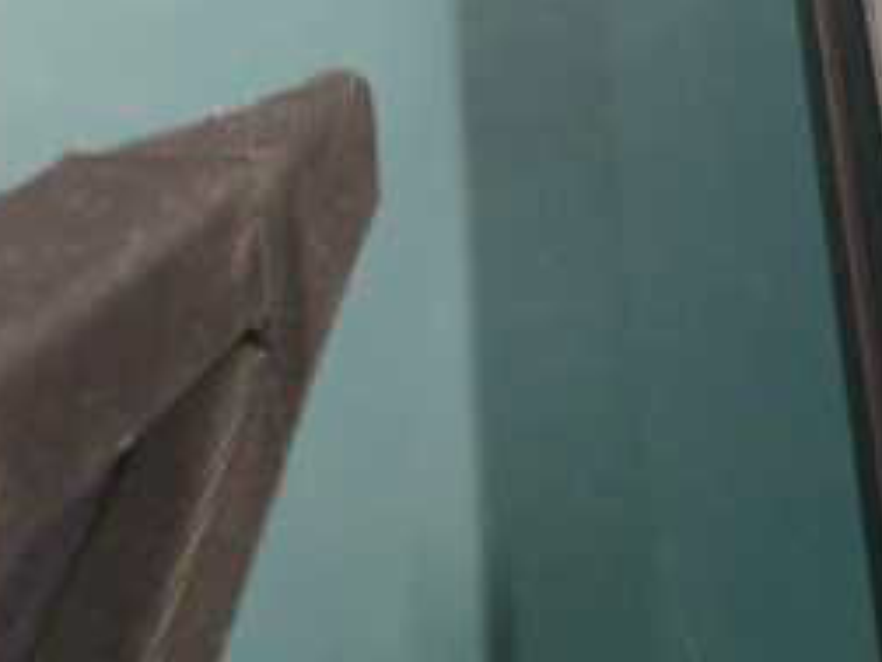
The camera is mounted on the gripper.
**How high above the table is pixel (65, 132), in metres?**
About 0.000m

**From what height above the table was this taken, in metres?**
About 0.174m

